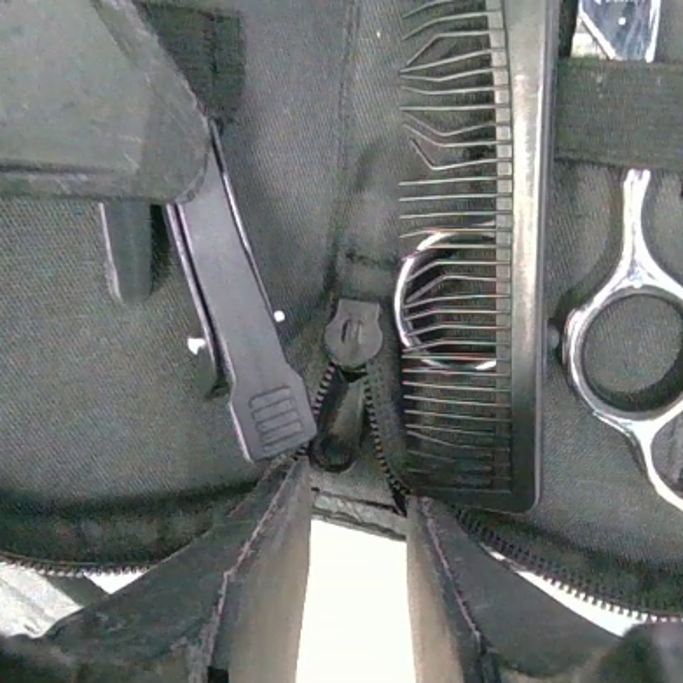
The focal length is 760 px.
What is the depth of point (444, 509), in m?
0.131
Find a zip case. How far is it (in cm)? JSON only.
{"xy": [353, 205], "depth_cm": 13.1}
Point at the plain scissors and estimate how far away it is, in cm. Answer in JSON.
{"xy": [626, 39], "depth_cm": 11.6}
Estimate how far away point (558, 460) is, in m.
0.137
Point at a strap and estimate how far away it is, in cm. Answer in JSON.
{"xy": [647, 114], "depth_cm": 11.5}
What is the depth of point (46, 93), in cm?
9.1
